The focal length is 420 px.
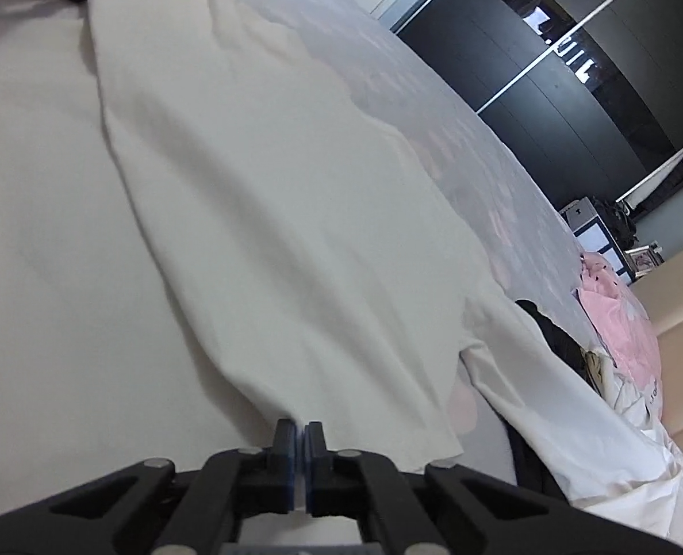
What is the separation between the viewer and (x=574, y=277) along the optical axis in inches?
39.38

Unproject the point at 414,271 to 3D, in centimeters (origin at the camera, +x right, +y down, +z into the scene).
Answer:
(5.6, -0.5, 32.9)

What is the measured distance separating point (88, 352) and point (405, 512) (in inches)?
4.94

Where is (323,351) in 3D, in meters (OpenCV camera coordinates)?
(-0.008, 0.035, 0.200)

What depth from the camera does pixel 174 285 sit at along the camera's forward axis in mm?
180

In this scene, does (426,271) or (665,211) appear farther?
(665,211)

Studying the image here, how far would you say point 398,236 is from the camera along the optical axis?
350 mm

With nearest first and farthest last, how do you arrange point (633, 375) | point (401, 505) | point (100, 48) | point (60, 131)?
point (401, 505) < point (60, 131) < point (100, 48) < point (633, 375)

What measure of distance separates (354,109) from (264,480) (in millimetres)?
473

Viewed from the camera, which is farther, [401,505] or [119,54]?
[119,54]

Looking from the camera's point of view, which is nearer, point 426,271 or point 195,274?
point 195,274

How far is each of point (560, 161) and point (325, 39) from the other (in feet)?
6.670

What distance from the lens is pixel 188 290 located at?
183mm

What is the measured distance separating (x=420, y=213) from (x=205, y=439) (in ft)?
1.048

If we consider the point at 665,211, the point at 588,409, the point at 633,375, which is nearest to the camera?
the point at 588,409

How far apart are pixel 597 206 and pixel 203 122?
2291 millimetres

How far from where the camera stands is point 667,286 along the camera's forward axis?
1.286 metres

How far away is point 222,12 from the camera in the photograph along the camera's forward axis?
0.383 metres

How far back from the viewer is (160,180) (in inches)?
8.33

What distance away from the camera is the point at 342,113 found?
453 mm

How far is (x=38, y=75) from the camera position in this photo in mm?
192

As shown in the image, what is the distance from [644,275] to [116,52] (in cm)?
190.3

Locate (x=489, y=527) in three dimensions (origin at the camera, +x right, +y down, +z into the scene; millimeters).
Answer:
(25, 40, 59)
